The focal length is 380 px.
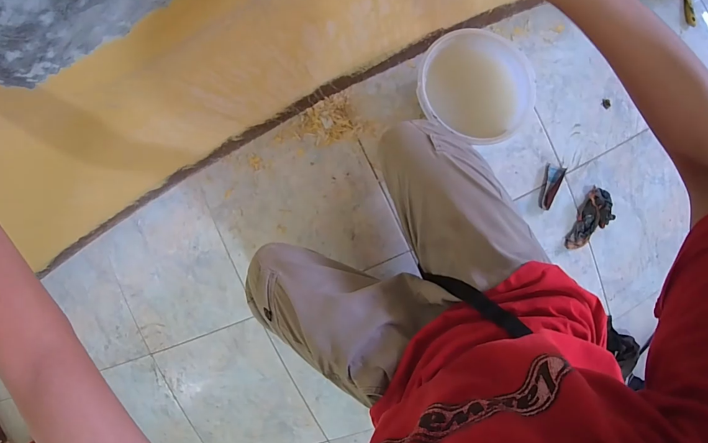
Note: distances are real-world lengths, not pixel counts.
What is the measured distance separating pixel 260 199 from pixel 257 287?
277 mm

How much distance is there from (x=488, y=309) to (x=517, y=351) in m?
0.177

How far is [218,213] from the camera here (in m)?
0.899

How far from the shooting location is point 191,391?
975mm

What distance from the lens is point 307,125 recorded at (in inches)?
33.18

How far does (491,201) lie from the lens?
0.521 meters

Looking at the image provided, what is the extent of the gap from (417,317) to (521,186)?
42.5cm

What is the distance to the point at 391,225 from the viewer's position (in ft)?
2.794

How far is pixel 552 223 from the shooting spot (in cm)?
79.1

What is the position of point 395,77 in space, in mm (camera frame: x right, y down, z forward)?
(95, -326, 823)

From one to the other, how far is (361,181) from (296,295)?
0.337m

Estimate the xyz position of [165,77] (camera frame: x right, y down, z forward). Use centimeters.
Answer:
(-23.5, -17.8, 41.0)

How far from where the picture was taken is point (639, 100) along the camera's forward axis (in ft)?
0.694

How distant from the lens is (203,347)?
946 millimetres

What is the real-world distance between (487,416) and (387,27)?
585mm

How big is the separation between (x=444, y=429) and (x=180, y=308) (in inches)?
34.72

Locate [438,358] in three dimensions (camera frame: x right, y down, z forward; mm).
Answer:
(110, 179, 467)

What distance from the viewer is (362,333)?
56.1 centimetres
